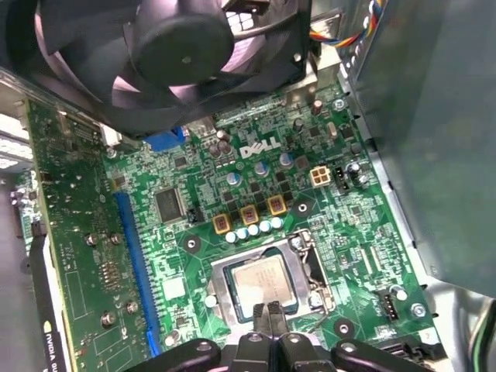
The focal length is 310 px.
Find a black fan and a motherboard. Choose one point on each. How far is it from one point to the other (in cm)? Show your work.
Black fan: at (149, 66), depth ≈ 10.9 cm
Motherboard: at (266, 209), depth ≈ 19.5 cm
Gap across the image ≈ 7.4 cm
Depth gap = 19.5 - 10.9 = 8.6 cm
Straight-line distance = sqrt(gap across the image^2 + depth gap^2) = sqrt(7.4^2 + 8.6^2) = 11.3 cm
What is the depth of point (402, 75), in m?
0.14
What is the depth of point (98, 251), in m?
0.17
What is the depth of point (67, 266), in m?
0.14
